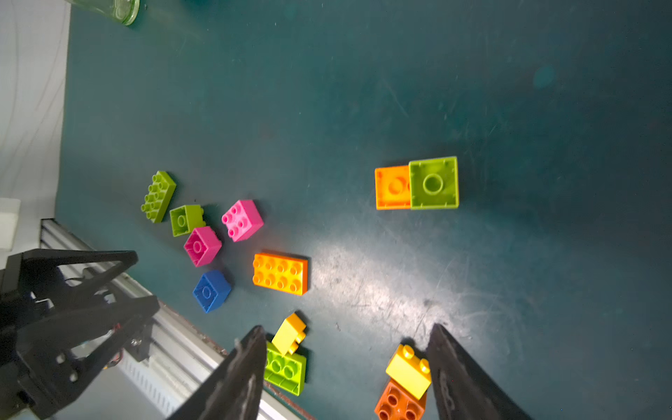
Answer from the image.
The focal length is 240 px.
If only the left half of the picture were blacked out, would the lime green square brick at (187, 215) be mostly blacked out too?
yes
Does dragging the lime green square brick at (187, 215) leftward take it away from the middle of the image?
yes
